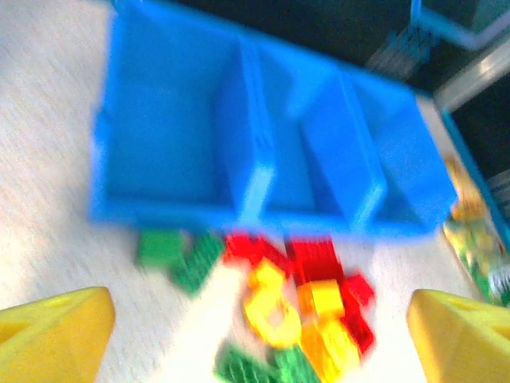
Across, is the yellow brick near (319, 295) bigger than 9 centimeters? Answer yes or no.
No

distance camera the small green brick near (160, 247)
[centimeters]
30

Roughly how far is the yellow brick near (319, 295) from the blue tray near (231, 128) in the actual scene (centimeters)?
22

